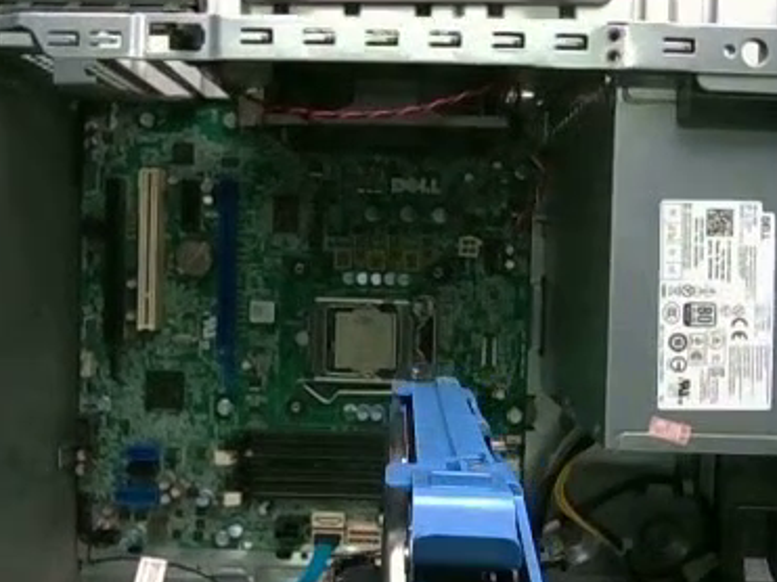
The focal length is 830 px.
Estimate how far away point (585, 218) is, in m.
0.352
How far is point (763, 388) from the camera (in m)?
0.304
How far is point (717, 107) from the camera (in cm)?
30.0
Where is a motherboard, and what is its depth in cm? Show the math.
Pixel: (275, 271)
Edge pixels: (83, 323), (529, 336)
Apparent size = √((529 − 83)² + (336 − 323)²) = 446 px
Real size ≈ 24.2 cm
Distance from the camera = focal length × real size ÷ apparent size = 830 × 24.2 ÷ 446 = 45.0 cm
